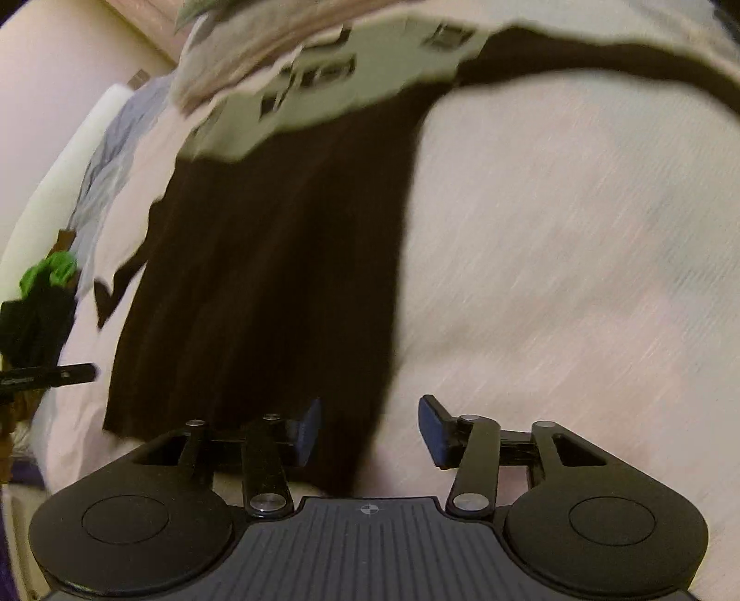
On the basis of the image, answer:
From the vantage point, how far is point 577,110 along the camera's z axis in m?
0.167

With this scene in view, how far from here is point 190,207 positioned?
0.335 meters

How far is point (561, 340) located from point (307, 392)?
0.131m

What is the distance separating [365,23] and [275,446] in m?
0.535

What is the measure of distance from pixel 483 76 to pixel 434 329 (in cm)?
21.3

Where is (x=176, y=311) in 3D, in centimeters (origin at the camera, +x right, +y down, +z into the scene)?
(-15.8, -0.4, 26.7)

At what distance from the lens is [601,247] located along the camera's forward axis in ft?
0.451

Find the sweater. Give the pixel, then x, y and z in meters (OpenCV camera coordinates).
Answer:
(268, 277), at (-0.061, -0.026, 0.220)

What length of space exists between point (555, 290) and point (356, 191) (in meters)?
0.142

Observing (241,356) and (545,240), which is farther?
(241,356)

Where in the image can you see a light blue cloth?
(115, 153)

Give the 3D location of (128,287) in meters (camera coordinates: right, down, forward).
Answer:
(-0.287, -0.036, 0.356)

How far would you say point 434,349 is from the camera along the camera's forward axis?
16.2cm

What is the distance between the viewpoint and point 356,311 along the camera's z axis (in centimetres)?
18.9

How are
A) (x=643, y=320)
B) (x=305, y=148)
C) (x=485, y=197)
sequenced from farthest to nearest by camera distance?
1. (x=305, y=148)
2. (x=485, y=197)
3. (x=643, y=320)

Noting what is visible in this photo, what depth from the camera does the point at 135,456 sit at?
0.067 m

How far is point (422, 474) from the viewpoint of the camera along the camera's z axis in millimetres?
144

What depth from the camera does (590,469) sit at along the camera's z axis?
6.0cm

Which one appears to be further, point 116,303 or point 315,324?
point 116,303
